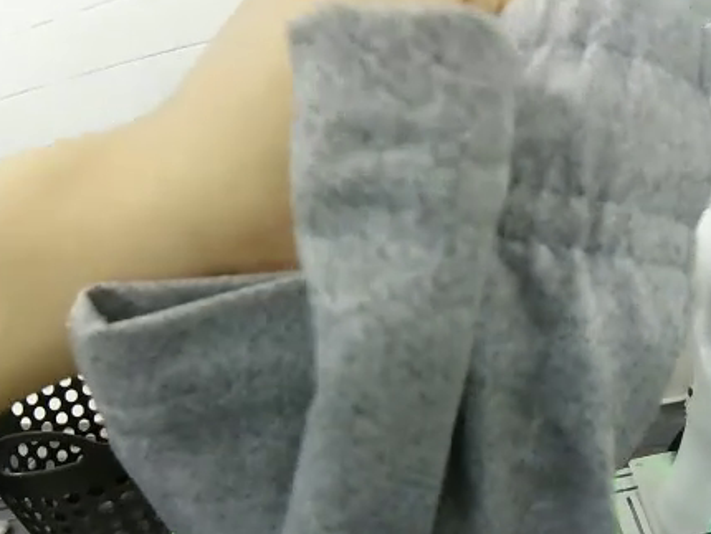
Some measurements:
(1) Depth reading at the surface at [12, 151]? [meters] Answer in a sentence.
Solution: I'd say 1.732m.
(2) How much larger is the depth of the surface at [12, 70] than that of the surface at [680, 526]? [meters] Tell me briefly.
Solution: 1.019m, approximately.
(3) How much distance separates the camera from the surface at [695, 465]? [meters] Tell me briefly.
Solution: Roughly 0.625m from the viewpoint.
